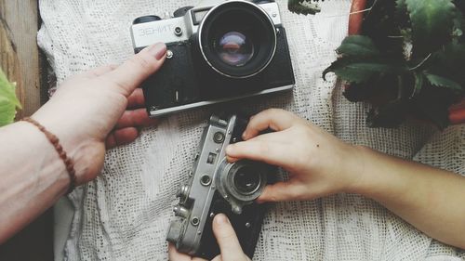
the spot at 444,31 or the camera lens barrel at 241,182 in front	the spot at 444,31
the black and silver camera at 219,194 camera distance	65.9 cm
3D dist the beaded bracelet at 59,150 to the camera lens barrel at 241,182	15.8 cm
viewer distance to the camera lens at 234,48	66.0 cm
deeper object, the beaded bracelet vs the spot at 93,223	the spot at 93,223
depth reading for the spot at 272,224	68.7 cm
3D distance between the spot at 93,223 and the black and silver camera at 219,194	12.0 cm
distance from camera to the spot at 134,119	68.5 cm
